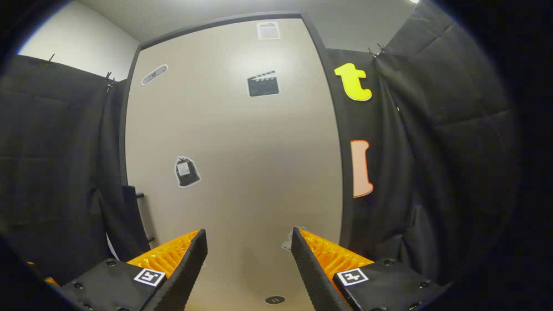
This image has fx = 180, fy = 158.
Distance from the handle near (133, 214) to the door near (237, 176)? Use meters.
Approximately 0.195 m.
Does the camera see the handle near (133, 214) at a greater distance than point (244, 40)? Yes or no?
no
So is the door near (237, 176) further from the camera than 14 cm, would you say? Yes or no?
yes
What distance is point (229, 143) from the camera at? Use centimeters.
Point (229, 143) sits about 24.1 cm away.
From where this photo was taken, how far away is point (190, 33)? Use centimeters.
It's about 25.1 cm away.
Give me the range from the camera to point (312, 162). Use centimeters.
Maybe 24.2 cm.
